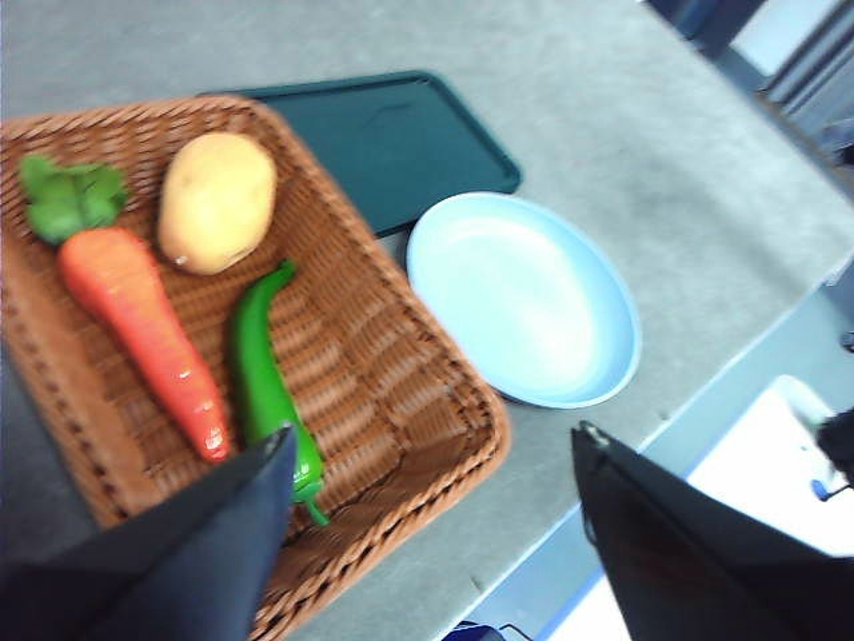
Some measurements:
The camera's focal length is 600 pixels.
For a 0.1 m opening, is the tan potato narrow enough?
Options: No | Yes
Yes
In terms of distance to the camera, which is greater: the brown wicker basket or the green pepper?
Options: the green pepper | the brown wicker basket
the brown wicker basket
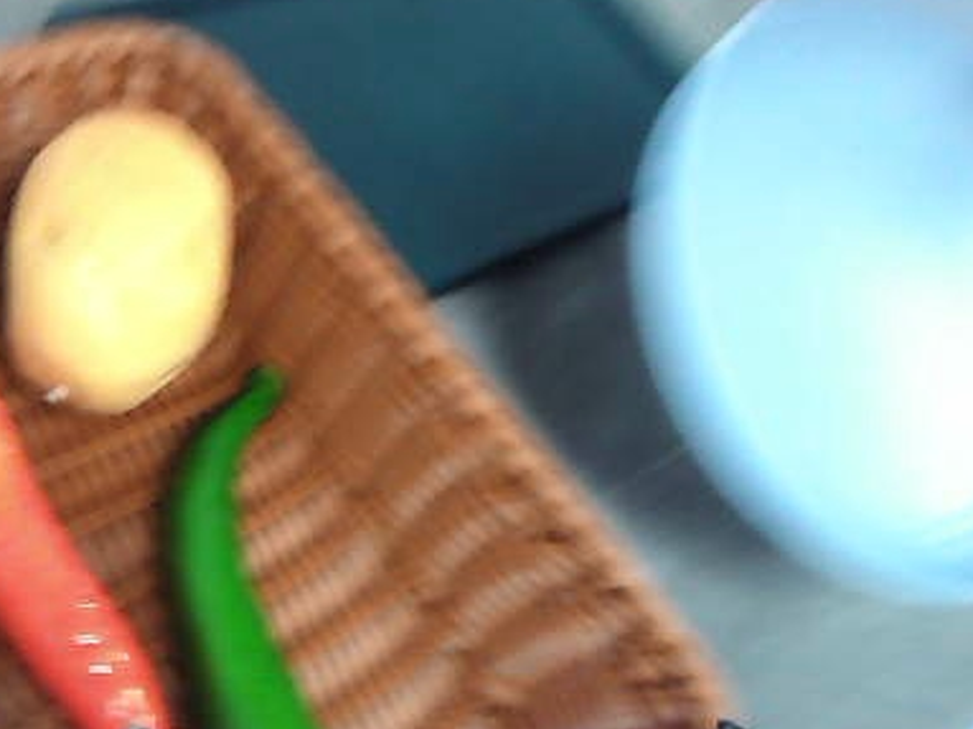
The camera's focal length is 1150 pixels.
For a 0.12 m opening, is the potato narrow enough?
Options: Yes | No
Yes
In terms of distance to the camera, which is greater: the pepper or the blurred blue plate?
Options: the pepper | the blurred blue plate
the blurred blue plate
